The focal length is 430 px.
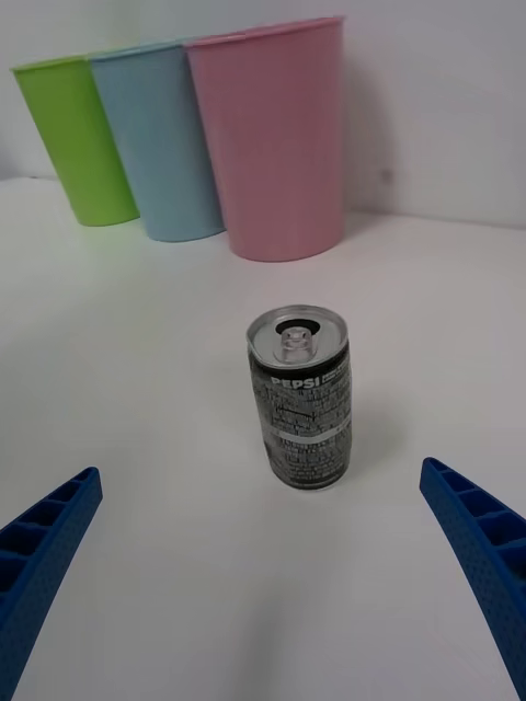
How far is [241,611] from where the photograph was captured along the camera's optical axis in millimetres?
214

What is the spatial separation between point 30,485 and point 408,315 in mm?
332

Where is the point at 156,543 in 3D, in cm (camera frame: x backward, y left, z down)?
(-24.9, 5.9, 11.1)

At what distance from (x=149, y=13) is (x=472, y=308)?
1.947 ft

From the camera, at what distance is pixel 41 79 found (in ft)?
1.84

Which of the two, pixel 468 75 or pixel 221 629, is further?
pixel 468 75

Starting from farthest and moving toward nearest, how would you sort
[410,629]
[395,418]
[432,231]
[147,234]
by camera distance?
[147,234]
[432,231]
[395,418]
[410,629]

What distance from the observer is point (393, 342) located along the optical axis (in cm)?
36.2

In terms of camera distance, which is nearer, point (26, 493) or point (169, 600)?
point (169, 600)

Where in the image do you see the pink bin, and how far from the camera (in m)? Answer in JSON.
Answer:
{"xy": [274, 137], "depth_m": 0.420}

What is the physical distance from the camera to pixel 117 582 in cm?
23.4

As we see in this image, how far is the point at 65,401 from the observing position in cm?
36.0

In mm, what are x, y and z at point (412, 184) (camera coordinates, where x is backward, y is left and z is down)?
(-535, -193, -212)

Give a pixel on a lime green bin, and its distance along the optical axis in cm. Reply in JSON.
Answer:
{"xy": [76, 142], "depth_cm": 60.7}

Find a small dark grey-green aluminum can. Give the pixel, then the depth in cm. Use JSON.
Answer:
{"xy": [301, 410], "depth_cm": 22.1}

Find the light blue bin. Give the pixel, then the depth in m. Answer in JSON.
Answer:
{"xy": [159, 141], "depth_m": 0.508}

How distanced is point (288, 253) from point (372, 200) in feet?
0.55

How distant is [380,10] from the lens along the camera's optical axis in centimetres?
45.1

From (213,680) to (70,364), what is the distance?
0.29 metres

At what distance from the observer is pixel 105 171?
632 mm

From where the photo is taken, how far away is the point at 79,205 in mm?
676
